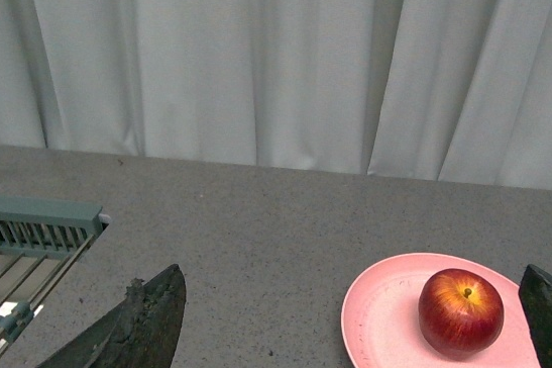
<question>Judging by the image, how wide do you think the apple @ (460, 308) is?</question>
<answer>7.8 cm</answer>
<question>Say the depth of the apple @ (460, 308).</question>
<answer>37.4 cm</answer>
